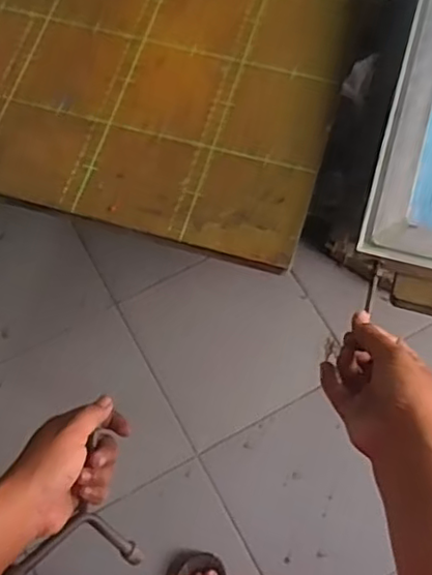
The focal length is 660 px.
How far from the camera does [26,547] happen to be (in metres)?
0.48

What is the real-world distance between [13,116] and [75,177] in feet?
0.31

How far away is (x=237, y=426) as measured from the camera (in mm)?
1425

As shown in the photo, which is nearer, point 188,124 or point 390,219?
point 390,219

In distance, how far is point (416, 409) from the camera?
0.46 meters

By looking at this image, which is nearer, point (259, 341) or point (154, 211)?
point (154, 211)

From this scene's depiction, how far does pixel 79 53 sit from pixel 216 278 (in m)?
0.90

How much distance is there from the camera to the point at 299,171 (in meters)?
0.59

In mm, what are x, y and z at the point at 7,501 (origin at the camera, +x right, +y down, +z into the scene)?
(-150, 155, 472)

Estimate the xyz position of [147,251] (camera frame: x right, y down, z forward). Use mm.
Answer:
(-159, -81, 1544)

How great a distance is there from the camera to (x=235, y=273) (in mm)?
1523

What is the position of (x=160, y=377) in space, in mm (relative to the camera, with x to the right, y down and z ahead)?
(-127, 208, 1499)

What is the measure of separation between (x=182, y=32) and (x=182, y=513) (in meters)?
1.00

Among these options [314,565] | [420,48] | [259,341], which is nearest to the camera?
[420,48]

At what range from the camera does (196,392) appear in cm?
147.3

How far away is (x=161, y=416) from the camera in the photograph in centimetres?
146.7

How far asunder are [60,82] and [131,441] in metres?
0.94

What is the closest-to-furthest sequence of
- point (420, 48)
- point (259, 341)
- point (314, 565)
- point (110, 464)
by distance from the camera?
point (110, 464) → point (420, 48) → point (314, 565) → point (259, 341)

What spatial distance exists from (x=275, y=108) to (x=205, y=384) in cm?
93.4

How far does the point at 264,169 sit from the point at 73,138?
0.18m

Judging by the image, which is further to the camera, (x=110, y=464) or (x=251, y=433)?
(x=251, y=433)

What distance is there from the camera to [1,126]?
2.060 feet

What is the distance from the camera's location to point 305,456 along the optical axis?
1.39 meters
